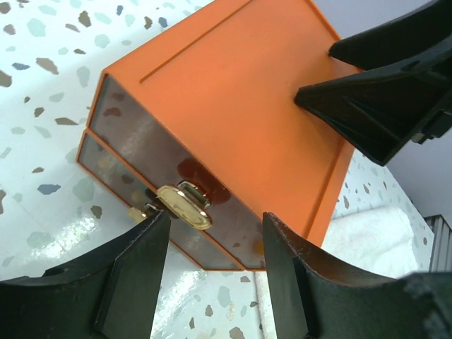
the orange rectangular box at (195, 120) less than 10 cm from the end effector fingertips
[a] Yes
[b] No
a
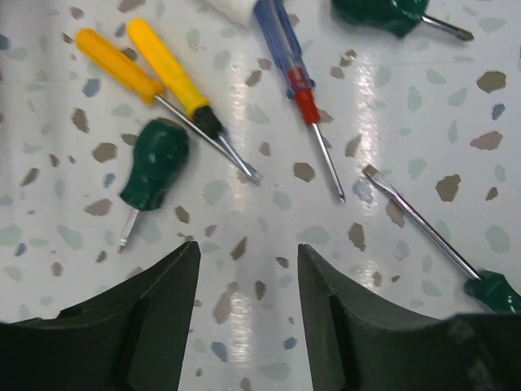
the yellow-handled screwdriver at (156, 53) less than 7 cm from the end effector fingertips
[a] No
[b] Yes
a
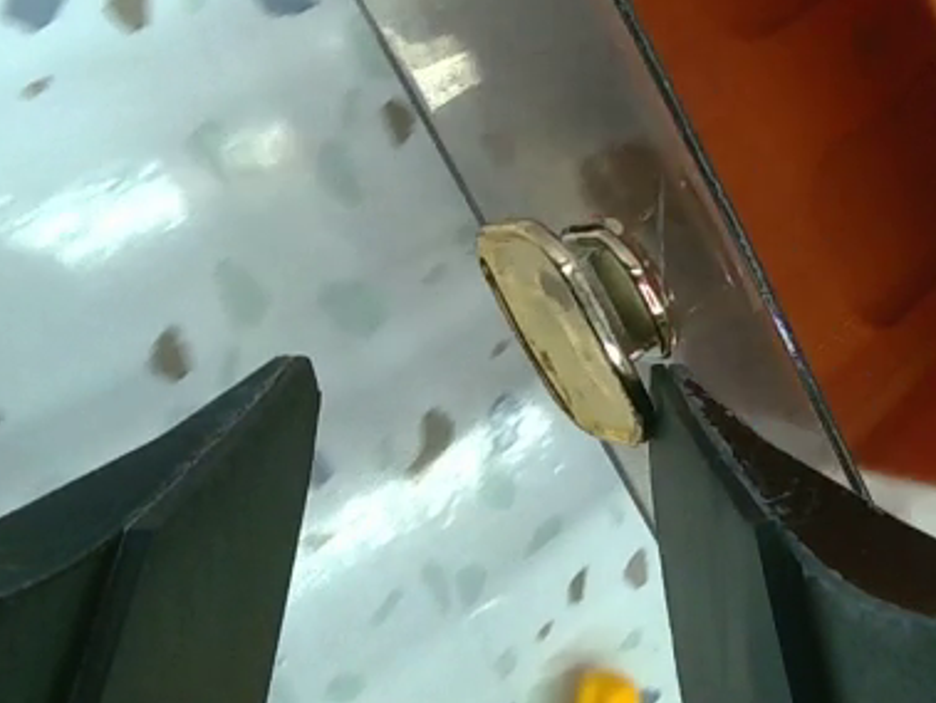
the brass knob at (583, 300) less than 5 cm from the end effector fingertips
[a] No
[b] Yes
b
